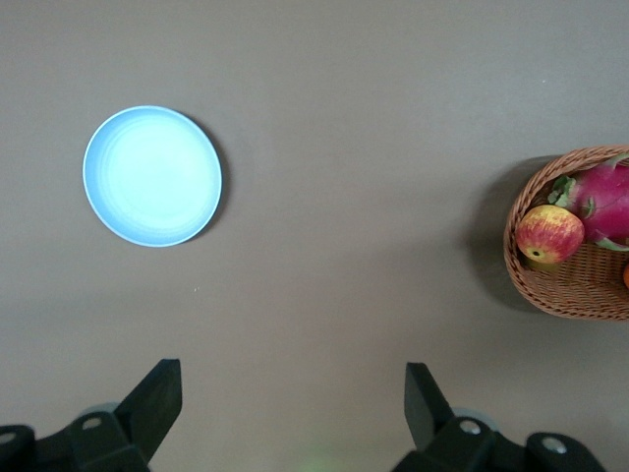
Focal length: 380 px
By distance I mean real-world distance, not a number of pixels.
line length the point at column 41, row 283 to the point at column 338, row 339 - 48 centimetres.
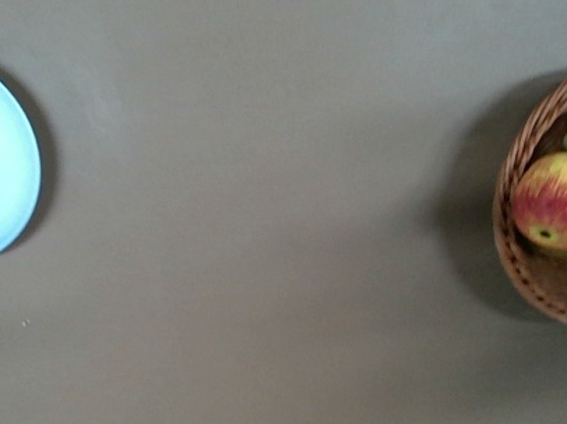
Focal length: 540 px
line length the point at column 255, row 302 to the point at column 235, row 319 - 3 centimetres.
